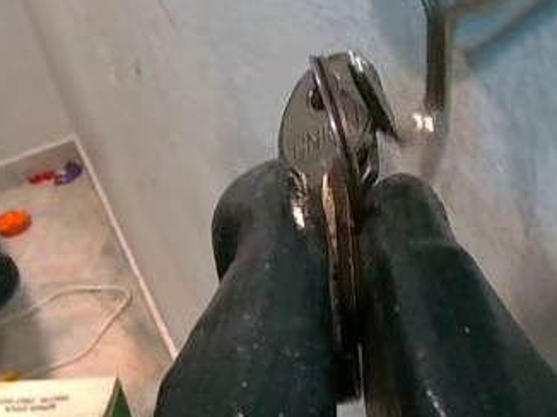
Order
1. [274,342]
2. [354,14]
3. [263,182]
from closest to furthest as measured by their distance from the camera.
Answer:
[274,342] < [263,182] < [354,14]

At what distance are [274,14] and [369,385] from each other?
0.148m

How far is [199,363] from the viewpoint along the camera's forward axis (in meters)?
0.064

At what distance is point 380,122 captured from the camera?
10.9cm

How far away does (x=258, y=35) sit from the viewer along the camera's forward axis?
0.221 meters

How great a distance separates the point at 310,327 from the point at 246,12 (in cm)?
17.3

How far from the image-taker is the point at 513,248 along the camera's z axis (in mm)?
132

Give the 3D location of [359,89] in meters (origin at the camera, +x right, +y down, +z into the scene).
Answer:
(0.013, -0.019, 0.111)

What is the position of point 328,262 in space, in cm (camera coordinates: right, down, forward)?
(0.6, 0.7, 8.5)

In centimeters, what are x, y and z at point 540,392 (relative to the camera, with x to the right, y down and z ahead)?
(2.5, 1.7, 6.4)

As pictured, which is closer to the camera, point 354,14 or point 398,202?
point 398,202

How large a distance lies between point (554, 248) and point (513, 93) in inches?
1.14

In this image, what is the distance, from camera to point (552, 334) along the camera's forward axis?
0.432 ft

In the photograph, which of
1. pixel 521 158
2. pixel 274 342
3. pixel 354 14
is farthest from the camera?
pixel 354 14

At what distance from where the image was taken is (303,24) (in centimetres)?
18.5

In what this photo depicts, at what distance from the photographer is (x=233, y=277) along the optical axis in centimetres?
7.5

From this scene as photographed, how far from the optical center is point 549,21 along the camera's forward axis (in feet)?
0.332

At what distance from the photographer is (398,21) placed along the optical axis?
0.452ft

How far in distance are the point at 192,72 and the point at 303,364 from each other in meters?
0.274

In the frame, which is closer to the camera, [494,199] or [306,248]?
[306,248]

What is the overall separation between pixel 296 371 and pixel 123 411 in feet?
3.134

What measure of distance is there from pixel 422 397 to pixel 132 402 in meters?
1.046

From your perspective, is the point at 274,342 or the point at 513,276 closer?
the point at 274,342
